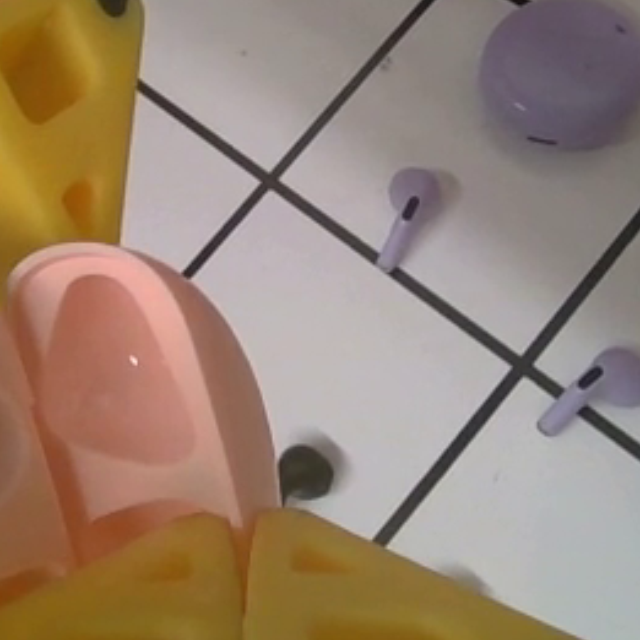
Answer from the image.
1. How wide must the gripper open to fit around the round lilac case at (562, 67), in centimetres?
4.7 centimetres
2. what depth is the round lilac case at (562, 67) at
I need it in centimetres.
28.8 centimetres
